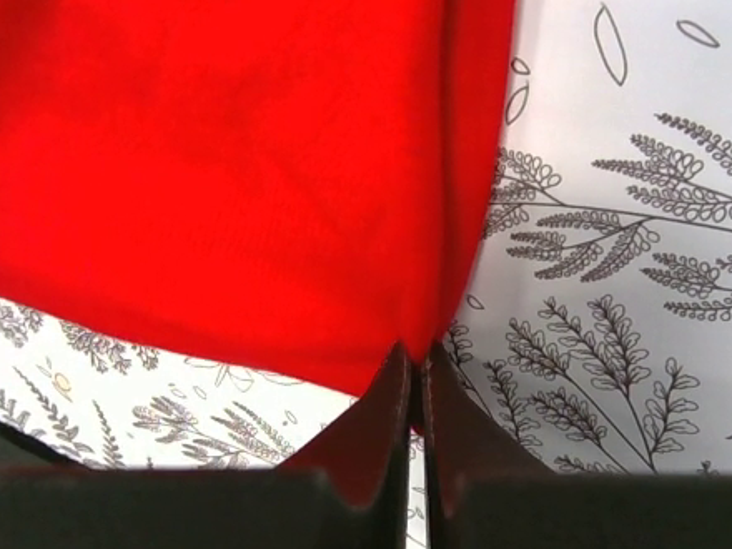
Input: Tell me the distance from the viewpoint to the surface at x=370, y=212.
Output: About 5.4 in
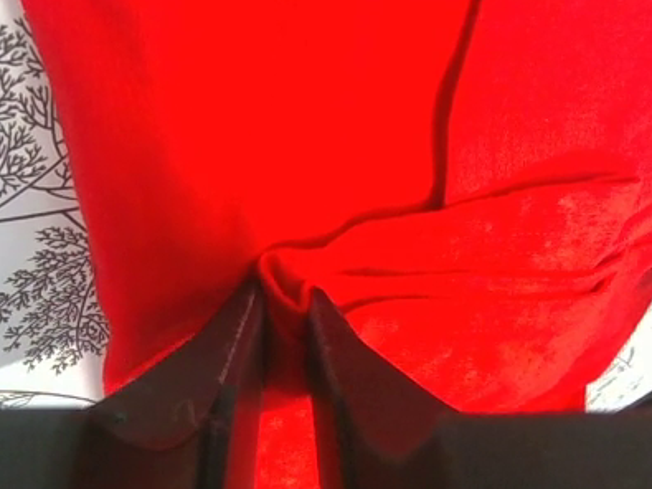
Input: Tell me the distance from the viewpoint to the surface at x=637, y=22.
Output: About 6.0 in
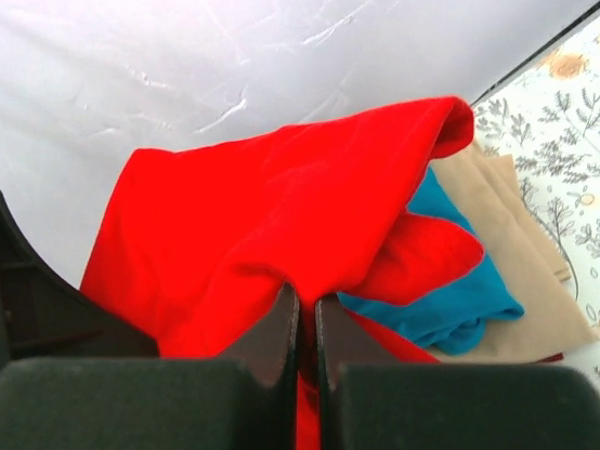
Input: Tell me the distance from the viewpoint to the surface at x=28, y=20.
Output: About 12.6 in
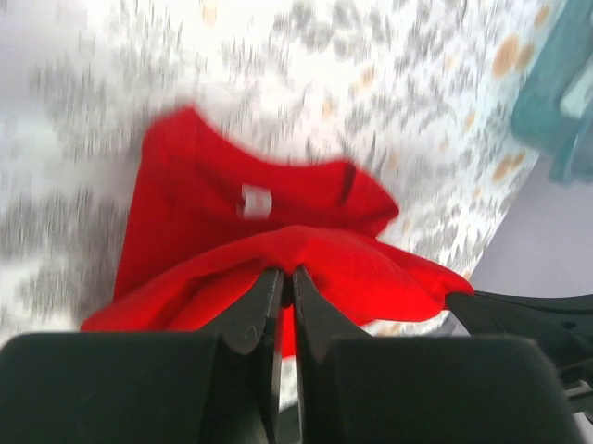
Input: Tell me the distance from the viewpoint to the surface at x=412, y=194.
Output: About 15.6 in
